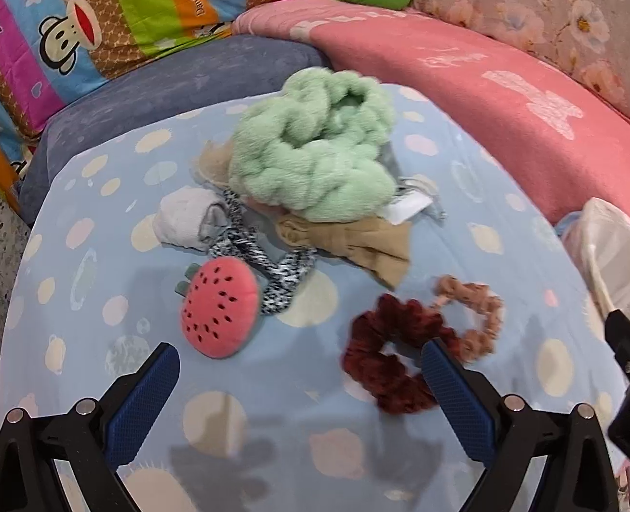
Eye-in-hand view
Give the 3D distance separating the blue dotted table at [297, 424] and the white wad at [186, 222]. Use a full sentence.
The 3D distance between the blue dotted table at [297, 424] and the white wad at [186, 222] comes to 18.3 cm.
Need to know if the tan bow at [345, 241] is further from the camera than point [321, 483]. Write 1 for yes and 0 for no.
1
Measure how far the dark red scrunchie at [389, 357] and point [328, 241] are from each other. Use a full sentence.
A string stretched from the dark red scrunchie at [389, 357] to point [328, 241] would measure 9.8 cm.
